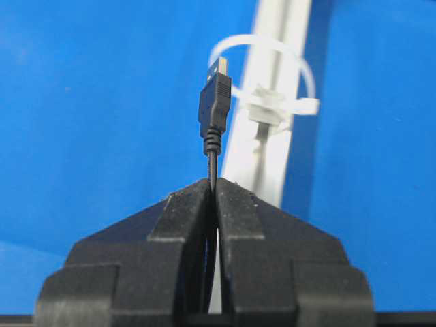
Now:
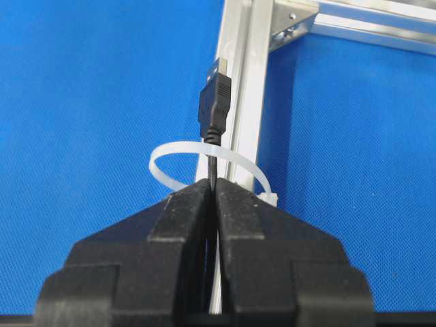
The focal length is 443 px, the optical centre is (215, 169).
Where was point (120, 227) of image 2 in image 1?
on the gripper
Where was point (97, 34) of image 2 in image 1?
out of view
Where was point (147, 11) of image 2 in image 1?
out of view
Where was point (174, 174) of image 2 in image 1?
hidden
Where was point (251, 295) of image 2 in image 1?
on the gripper
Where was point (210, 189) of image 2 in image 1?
on the gripper
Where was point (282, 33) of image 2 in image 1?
out of view
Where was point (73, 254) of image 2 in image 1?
on the gripper
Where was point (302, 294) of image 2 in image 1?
on the gripper
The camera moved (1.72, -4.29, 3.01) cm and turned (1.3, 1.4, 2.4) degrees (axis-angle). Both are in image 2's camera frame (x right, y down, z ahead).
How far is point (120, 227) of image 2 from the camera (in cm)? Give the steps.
In image 1: it moves with the camera, so can't triangulate
Estimated depth: about 10.1 cm
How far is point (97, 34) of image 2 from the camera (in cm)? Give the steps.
In image 1: out of view, so can't triangulate
Estimated depth: about 27.9 cm
